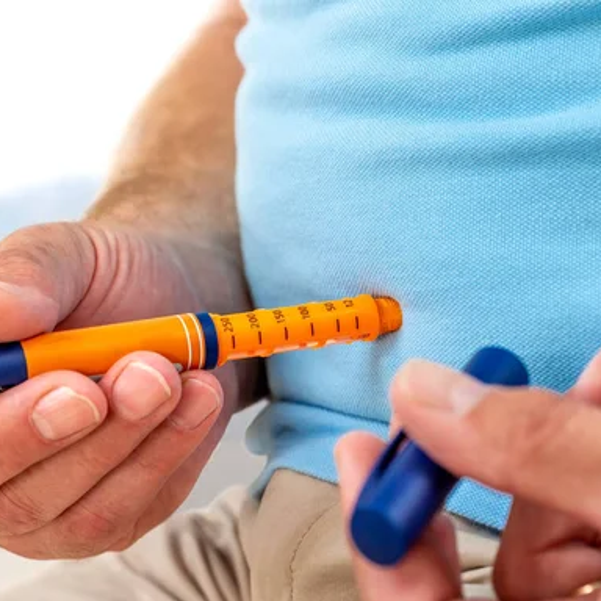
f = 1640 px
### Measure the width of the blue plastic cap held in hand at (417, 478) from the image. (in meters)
0.018 m

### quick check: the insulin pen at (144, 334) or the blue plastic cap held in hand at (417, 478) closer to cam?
The blue plastic cap held in hand

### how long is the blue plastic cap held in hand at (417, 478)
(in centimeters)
5.8 cm

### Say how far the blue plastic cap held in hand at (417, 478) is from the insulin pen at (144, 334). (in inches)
5.1 in

